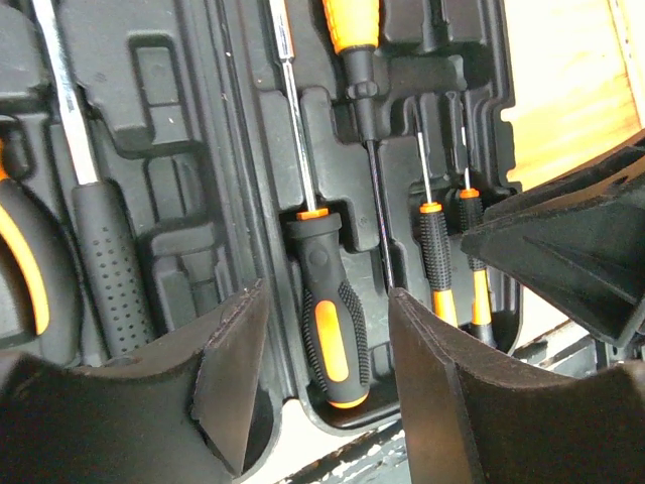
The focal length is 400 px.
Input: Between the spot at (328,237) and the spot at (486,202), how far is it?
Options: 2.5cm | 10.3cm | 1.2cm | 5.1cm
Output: 10.3cm
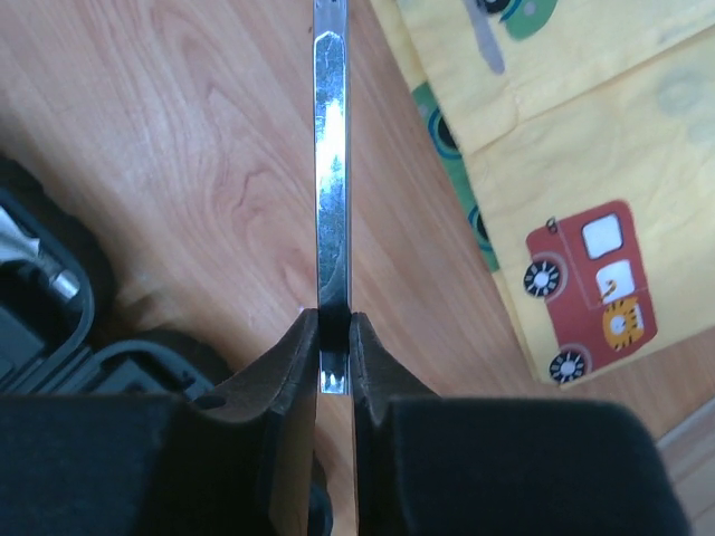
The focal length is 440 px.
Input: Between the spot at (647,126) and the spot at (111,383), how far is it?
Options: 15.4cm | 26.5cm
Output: 26.5cm
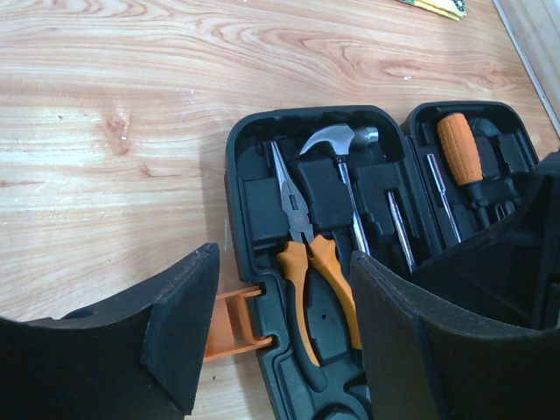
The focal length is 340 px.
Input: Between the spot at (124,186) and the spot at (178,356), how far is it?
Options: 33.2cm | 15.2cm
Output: 15.2cm
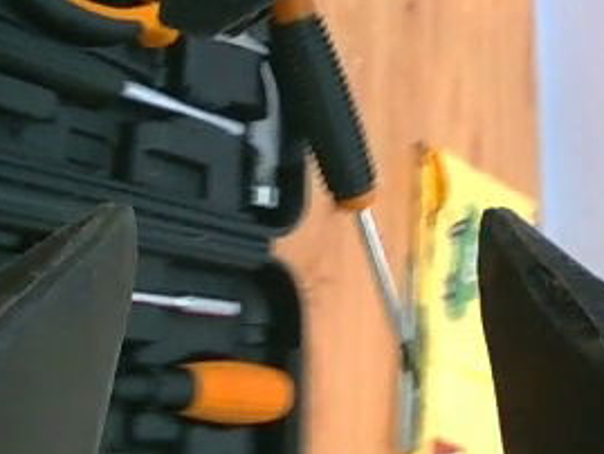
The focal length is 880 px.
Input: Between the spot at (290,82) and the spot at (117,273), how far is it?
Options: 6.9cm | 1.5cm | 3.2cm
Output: 6.9cm
